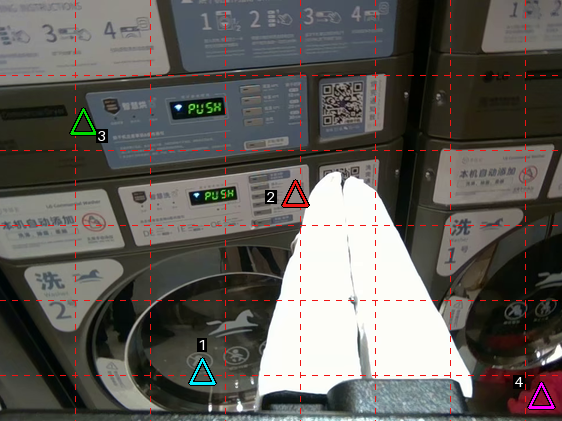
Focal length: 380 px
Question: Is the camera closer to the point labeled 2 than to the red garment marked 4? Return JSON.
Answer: {"estimate": true}

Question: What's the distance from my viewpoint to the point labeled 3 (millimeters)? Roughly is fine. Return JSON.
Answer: {"estimate_mm": 507}

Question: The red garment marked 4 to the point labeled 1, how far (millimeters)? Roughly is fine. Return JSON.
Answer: {"estimate_mm": 819}

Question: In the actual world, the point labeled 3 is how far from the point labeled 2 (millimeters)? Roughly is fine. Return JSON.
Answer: {"estimate_mm": 307}

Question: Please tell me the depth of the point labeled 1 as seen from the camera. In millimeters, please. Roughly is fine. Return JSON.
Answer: {"estimate_mm": 813}

